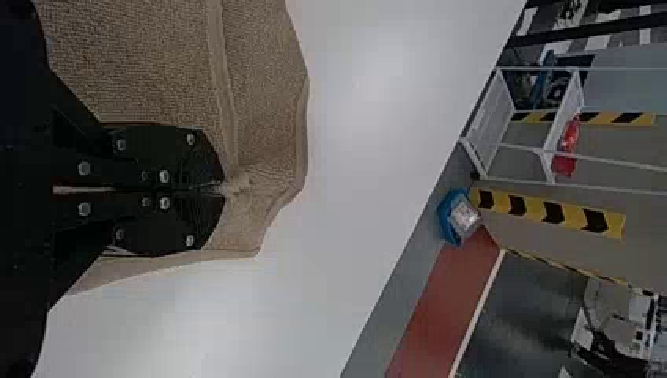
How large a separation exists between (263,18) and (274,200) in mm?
131

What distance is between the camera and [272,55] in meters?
0.245

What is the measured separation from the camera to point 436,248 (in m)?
2.082

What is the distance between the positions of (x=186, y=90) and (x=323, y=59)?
13.2 centimetres

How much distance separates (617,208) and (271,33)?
201.8 centimetres

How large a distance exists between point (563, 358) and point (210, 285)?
20.485ft

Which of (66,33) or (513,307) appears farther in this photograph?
(513,307)

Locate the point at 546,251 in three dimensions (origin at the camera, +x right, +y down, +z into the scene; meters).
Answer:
(1.374, 0.421, 2.240)

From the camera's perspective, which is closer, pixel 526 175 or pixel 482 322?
pixel 526 175

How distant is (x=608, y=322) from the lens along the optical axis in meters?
6.256

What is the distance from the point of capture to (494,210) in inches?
82.32

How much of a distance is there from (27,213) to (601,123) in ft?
8.049

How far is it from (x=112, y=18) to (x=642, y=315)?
29.234 feet

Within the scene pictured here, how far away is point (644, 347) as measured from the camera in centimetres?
679.3

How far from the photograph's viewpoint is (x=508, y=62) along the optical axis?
2274 millimetres

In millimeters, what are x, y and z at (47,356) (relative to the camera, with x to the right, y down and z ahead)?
(-173, 101, 202)

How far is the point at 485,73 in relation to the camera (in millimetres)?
483

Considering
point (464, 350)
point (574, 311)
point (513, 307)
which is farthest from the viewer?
point (574, 311)

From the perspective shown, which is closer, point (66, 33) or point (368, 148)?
point (66, 33)

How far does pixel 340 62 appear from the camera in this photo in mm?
312

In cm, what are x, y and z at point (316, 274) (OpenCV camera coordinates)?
(-2.1, 8.5, 33.4)

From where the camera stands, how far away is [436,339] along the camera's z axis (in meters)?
2.306

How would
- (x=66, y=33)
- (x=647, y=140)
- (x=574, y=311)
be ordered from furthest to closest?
(x=574, y=311) > (x=647, y=140) > (x=66, y=33)
